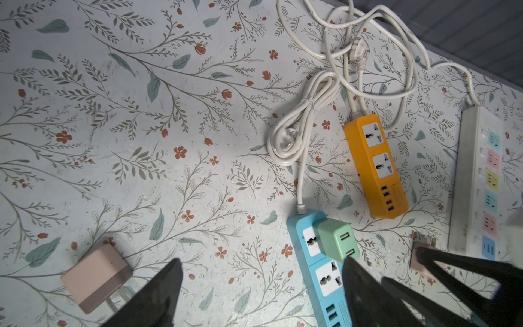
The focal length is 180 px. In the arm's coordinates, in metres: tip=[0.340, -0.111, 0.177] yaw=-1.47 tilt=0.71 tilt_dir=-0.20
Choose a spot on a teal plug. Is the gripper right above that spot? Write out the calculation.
Teal plug: pixel (336, 240)
Going straight down, the gripper lands at: (229, 230)
Offset right in the image ≈ 0.113 m
Offset up in the image ≈ -0.006 m
Image right, in the arm's axes = (cos(yaw), sin(yaw)) = (cos(-1.47), sin(-1.47)) = (0.101, -0.995)
Image up, in the arm's axes = (-sin(yaw), cos(yaw)) = (0.995, 0.101)
Move = offset right × image right + offset up × image up = 0.113 × (0.101, -0.995) + (-0.006) × (0.995, 0.101) = (0.005, -0.113) m
Target = tip + move = (0.340, -0.111) + (0.005, -0.113) = (0.345, -0.224) m
Distance to move = √(0.005² + (-0.113)²) = 0.113 m
Lined up (within 0.02 m)? 0.113 ≥ 0.02, so no
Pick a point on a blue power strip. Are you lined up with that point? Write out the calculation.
Blue power strip: pixel (329, 307)
Going straight down, the gripper lands at: (229, 230)
Offset right in the image ≈ 0.132 m
Offset up in the image ≈ -0.094 m
Image right, in the arm's axes = (cos(yaw), sin(yaw)) = (cos(-1.47), sin(-1.47)) = (0.101, -0.995)
Image up, in the arm's axes = (-sin(yaw), cos(yaw)) = (0.995, 0.101)
Move = offset right × image right + offset up × image up = 0.132 × (0.101, -0.995) + (-0.094) × (0.995, 0.101) = (-0.080, -0.141) m
Target = tip + move = (0.340, -0.111) + (-0.080, -0.141) = (0.260, -0.252) m
Distance to move = √((-0.080)² + (-0.141)²) = 0.162 m
Lined up (within 0.02 m)? 0.162 ≥ 0.02, so no
